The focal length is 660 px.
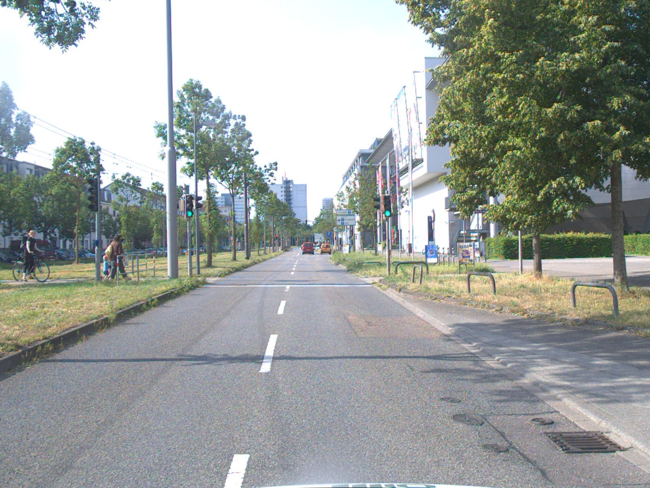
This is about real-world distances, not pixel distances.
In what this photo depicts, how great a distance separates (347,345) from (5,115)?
30207 mm

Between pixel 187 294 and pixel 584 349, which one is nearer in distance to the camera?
pixel 584 349

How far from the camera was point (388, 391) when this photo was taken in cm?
684

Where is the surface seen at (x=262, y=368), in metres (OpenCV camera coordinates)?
(-0.76, 1.43, 7.95)

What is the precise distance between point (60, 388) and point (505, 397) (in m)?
4.64

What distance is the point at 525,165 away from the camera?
43.4ft

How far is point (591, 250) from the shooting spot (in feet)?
142

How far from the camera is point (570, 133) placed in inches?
489

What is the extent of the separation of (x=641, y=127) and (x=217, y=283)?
15.1 m

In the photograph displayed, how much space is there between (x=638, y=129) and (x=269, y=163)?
3672 centimetres

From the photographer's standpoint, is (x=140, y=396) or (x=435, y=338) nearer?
(x=140, y=396)

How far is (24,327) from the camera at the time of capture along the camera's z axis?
10.4 m

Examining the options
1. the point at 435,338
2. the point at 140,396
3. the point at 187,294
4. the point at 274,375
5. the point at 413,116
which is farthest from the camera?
the point at 413,116

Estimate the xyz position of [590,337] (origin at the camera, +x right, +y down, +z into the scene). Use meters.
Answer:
(3.99, 1.34, 9.74)

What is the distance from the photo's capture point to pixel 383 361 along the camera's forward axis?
28.1 ft

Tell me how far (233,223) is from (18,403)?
41852 mm

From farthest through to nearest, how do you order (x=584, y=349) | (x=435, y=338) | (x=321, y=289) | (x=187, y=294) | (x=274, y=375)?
(x=321, y=289) > (x=187, y=294) > (x=435, y=338) > (x=584, y=349) > (x=274, y=375)

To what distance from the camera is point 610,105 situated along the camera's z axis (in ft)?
40.4

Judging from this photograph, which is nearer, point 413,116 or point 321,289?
point 321,289

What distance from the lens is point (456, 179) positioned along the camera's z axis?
792 inches

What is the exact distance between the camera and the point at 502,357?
8.57 m

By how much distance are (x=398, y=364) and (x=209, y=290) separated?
1306 cm

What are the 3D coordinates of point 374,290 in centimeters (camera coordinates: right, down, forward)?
(153, 136, 2027)
